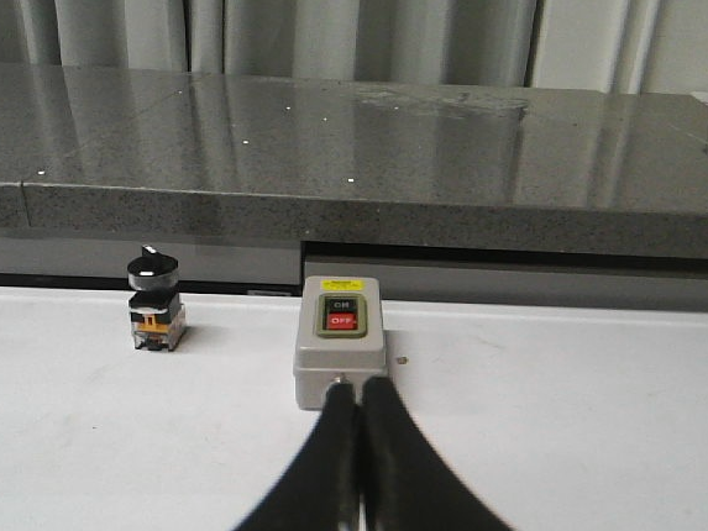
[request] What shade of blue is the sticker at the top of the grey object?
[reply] Yellow
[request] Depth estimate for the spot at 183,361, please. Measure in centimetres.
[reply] Approx. 44.6 cm.
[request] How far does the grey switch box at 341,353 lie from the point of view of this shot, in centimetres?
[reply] Approx. 38.1 cm.
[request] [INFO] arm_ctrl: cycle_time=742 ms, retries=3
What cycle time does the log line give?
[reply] 742 ms
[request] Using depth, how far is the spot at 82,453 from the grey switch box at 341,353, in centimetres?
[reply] Approx. 16.2 cm.
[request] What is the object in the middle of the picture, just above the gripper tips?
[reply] Switch
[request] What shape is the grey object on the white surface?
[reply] It is a rectangular block.
